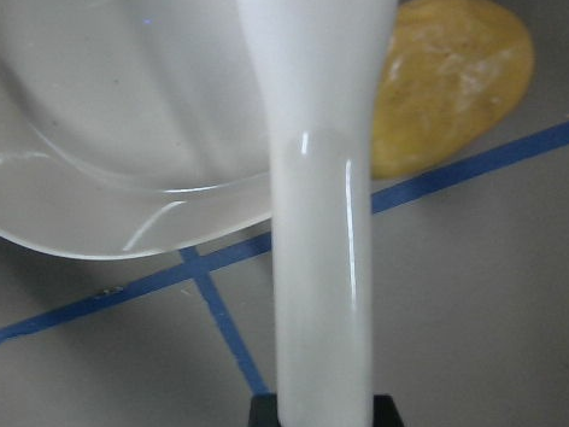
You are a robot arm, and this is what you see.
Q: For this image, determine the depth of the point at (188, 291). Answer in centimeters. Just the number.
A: 30
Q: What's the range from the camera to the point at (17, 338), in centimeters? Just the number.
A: 33
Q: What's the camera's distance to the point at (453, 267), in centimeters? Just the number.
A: 27
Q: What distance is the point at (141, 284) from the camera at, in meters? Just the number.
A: 0.30
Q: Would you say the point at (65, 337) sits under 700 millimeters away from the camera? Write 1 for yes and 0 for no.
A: 1
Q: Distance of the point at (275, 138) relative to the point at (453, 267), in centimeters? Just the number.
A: 17
